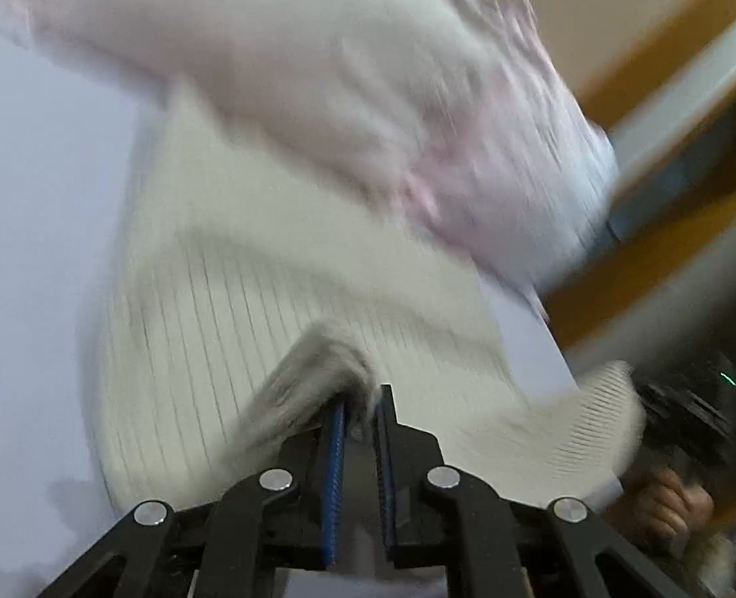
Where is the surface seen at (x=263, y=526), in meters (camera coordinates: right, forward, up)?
(-0.020, 0.068, -0.043)

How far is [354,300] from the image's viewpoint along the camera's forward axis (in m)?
0.371

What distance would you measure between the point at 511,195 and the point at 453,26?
10.94 inches

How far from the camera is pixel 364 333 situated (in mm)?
351

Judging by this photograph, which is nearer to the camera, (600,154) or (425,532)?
(425,532)

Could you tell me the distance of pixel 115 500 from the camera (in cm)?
13.2

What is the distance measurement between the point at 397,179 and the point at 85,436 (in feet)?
1.523

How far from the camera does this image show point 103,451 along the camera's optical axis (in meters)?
0.143

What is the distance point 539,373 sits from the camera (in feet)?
2.181

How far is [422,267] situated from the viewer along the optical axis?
0.534 meters

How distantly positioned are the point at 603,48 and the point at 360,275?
27.42 inches

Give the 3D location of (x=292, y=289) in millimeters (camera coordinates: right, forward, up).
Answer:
(-59, 317, 7)

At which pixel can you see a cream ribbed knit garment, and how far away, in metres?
(243, 302), 0.269 metres

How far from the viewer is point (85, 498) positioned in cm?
12.7

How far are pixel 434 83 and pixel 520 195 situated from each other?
0.242 m

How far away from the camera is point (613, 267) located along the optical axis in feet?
5.793

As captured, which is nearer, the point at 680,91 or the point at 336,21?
the point at 336,21

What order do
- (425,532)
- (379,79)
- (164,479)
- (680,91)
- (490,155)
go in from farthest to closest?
1. (680,91)
2. (490,155)
3. (379,79)
4. (164,479)
5. (425,532)
